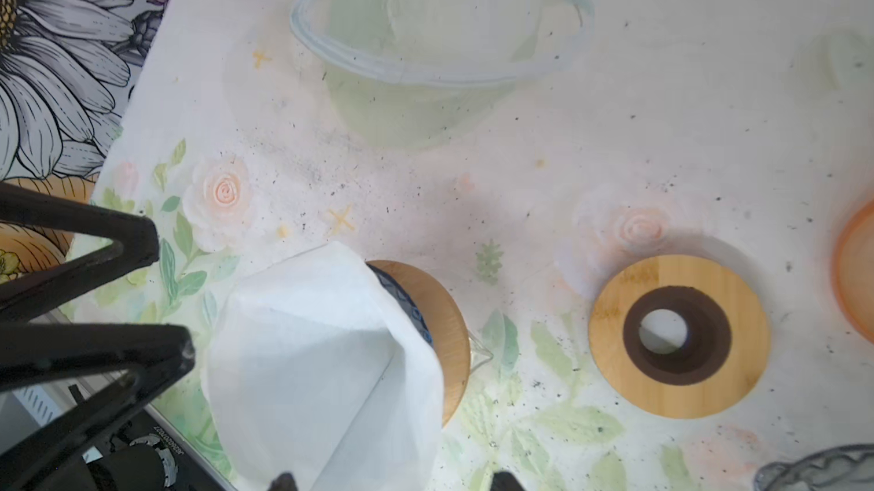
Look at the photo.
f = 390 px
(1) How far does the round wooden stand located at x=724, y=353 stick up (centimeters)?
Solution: Roughly 2.8 centimetres.
